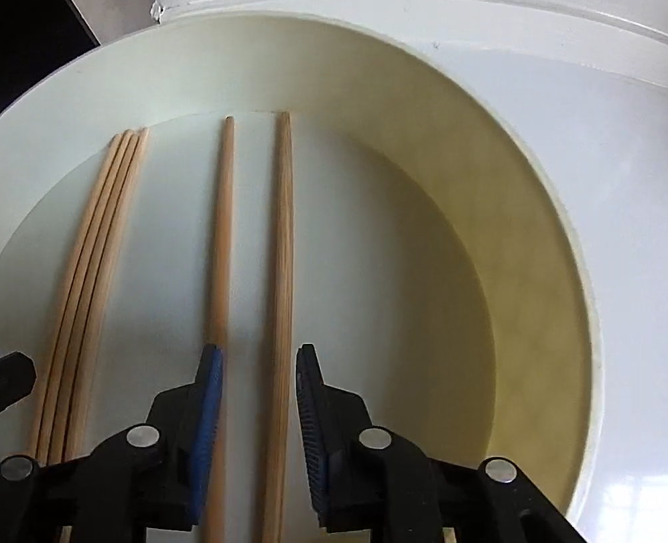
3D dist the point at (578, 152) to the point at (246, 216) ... 7.6 inches
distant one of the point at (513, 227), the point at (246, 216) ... the point at (246, 216)
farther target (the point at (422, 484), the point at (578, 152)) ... the point at (578, 152)
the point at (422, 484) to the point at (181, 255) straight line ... 5.4 inches
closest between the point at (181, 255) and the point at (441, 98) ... the point at (441, 98)
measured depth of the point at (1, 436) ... 5.3 inches
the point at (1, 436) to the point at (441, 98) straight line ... 9.3 inches
